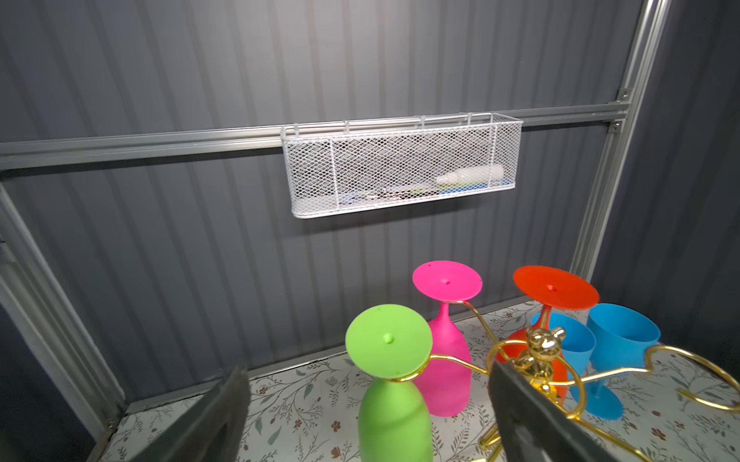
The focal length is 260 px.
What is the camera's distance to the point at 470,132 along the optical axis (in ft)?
1.328

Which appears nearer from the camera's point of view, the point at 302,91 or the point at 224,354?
the point at 302,91

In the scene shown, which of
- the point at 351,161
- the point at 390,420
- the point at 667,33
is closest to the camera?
the point at 390,420

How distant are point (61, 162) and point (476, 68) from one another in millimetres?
688

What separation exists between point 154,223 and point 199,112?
196 millimetres

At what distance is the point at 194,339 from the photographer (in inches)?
21.37

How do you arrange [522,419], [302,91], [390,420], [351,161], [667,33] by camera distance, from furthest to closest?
1. [667,33]
2. [302,91]
3. [351,161]
4. [390,420]
5. [522,419]

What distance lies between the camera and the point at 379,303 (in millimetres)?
643

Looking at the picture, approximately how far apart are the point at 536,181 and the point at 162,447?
0.751 meters

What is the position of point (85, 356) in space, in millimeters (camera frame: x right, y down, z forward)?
(-524, 216, 478)

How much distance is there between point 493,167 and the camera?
1.442 ft

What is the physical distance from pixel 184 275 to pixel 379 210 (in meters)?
0.395

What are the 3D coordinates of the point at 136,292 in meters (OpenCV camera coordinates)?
(-0.432, 0.107, 0.480)

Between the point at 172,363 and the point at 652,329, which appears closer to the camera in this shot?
the point at 652,329

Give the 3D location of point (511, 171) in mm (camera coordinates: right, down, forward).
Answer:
(250, -97, 458)

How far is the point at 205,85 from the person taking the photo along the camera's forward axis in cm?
40.1

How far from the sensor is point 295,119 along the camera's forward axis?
45.0 cm

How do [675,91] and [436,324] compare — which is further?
[675,91]

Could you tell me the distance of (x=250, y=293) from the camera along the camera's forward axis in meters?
0.540

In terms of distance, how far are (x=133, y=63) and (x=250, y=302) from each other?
41.5 centimetres

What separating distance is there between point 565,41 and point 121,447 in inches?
43.45

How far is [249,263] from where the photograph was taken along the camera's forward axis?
518 mm

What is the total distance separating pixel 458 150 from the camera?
41.9 cm
